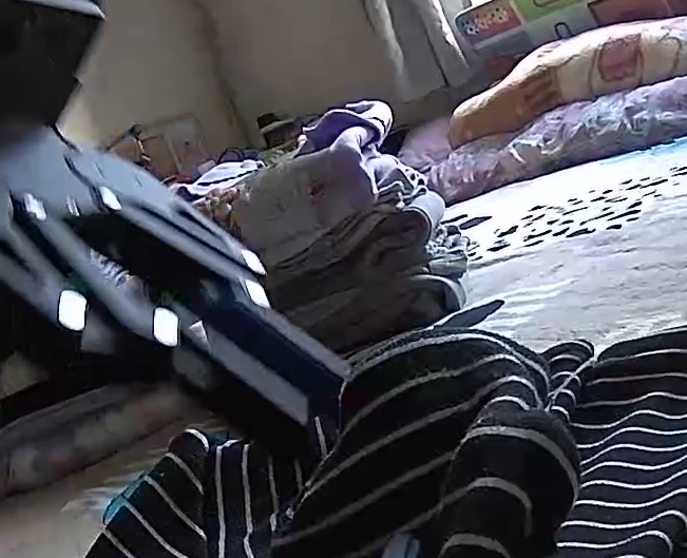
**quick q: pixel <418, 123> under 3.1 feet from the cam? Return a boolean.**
false

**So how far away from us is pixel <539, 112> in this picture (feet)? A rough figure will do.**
5 feet

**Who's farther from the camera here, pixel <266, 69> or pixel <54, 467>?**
pixel <266, 69>

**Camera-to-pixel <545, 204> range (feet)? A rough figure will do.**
4 feet

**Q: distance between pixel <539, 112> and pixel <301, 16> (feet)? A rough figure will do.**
3 feet

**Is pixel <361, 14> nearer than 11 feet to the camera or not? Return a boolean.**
true

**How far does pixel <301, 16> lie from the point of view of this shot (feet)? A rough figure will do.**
7 feet

